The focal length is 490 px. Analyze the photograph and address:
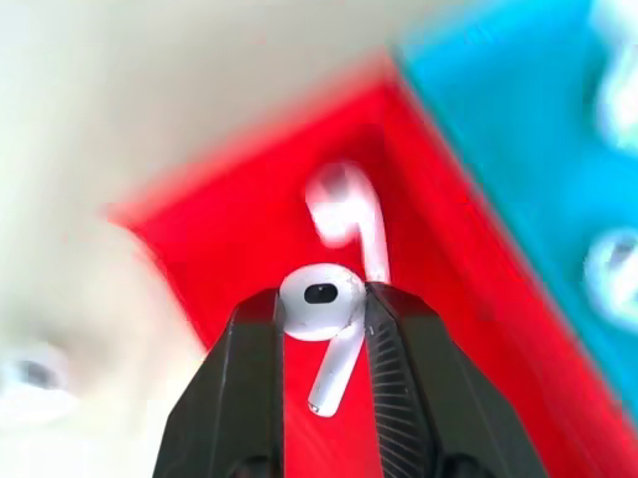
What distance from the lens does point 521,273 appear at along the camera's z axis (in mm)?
136

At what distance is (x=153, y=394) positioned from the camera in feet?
0.48

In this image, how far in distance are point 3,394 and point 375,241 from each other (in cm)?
12.2

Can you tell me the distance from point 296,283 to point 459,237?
67 millimetres

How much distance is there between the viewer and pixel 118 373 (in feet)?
0.49

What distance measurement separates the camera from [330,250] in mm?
149

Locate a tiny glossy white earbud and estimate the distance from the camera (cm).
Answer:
(323, 311), 9.7 cm

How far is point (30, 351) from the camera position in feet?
0.49

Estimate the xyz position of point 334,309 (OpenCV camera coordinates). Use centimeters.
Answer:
(0.3, 1.4, 9.7)

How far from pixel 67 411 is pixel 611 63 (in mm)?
205

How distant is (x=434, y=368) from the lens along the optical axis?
66 mm

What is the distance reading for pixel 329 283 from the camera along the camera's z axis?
9.8 cm

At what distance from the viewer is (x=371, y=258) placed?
142 mm

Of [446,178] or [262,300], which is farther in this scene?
[446,178]

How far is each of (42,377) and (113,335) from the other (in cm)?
2.3

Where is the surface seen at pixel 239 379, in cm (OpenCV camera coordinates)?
(-1.1, 1.9, 6.5)

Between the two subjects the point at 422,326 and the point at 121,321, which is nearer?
the point at 422,326
